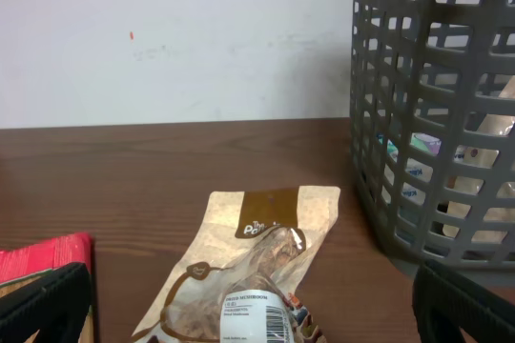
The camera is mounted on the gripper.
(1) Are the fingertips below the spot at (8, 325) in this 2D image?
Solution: no
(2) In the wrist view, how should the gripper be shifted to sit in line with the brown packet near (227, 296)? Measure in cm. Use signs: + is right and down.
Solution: -0.6, 11.0
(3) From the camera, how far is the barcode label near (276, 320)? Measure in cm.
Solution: 20.5
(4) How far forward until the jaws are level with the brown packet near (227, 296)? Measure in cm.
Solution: 9.2
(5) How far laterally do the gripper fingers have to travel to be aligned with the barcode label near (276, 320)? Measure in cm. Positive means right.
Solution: 2.7
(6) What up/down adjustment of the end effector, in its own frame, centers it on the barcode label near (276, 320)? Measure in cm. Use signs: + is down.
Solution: 10.7
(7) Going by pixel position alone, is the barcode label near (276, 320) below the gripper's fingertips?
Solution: yes
